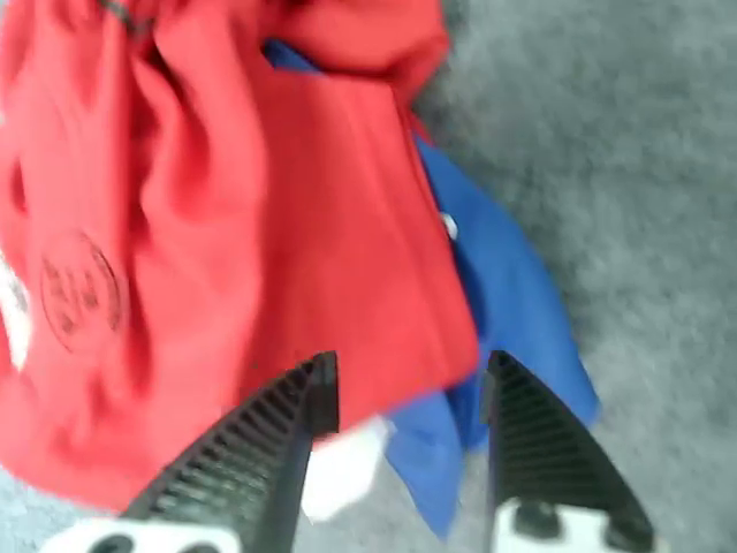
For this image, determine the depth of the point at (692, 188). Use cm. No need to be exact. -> It's roughly 21 centimeters from the lens.
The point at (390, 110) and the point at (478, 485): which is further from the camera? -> Farther: the point at (478, 485)
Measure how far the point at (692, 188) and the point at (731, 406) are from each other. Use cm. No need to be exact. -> The distance is about 9 centimeters.
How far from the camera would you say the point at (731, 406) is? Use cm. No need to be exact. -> Approximately 22 centimeters.
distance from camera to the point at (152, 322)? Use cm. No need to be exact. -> Roughly 15 centimeters from the viewpoint.
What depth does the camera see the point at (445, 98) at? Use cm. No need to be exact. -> About 21 centimeters.
